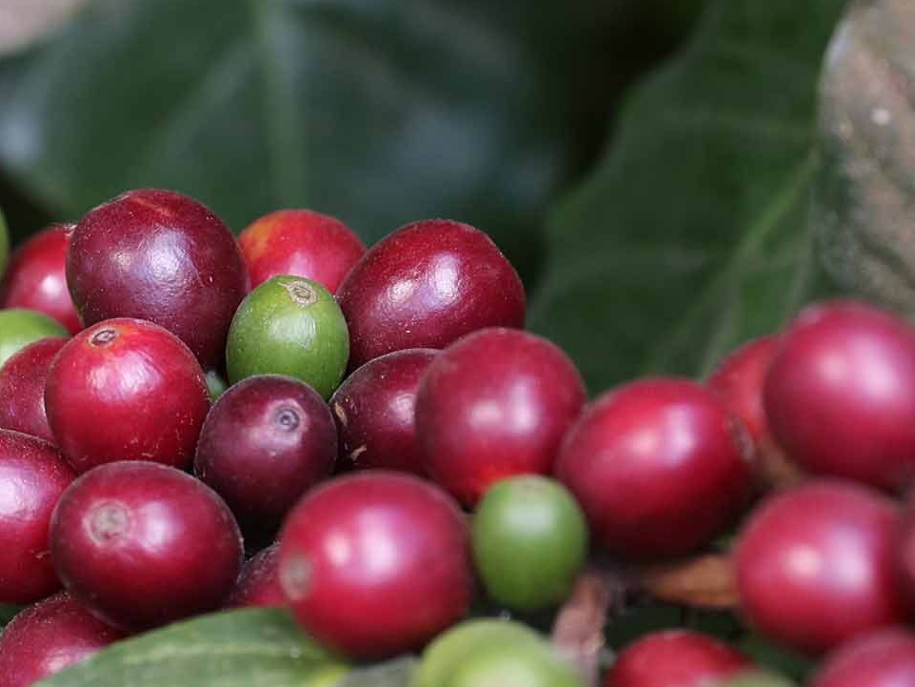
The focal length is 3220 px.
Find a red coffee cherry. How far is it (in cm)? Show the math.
Location: (144, 543)
Opposite edges: (56, 521), (239, 567)
Apparent size = sqrt((239 - 56)^2 + (567 - 521)^2) = 189 px
Physical size: about 1.5 cm
Depth = focal length * physical size / apparent size = 3220 * 1.5 / 189 = 25.6 cm
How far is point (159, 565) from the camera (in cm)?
25.4
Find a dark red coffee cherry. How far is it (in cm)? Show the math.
Location: (375, 562)
Opposite edges: (280, 564), (467, 562)
Apparent size = sqrt((467 - 280)^2 + (564 - 562)^2) = 187 px
Physical size: about 1.4 cm
Depth = focal length * physical size / apparent size = 3220 * 1.4 / 187 = 24.1 cm
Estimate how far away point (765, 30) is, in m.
0.361
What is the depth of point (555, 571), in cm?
24.4
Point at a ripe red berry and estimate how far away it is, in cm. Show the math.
Location: (427, 289)
Opposite edges: (342, 308), (515, 270)
Apparent size = sqrt((515 - 342)^2 + (308 - 270)^2) = 177 px
Physical size: about 1.5 cm
Depth = focal length * physical size / apparent size = 3220 * 1.5 / 177 = 27.3 cm
